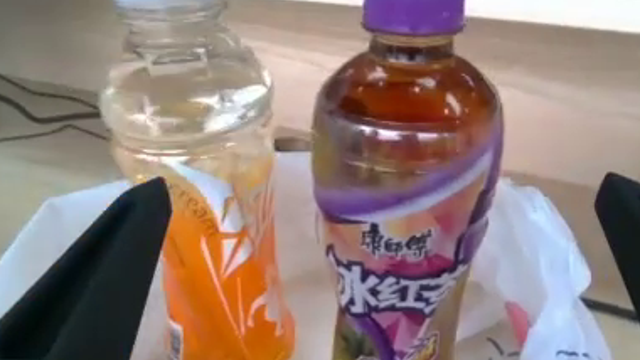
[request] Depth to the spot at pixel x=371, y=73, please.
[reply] 16.8 cm
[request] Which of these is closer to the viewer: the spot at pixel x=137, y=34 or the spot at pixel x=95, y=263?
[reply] The spot at pixel x=95, y=263
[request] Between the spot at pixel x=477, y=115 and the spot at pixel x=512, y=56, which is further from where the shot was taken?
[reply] The spot at pixel x=512, y=56
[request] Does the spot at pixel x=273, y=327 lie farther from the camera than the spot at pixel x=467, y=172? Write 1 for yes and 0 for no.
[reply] 1
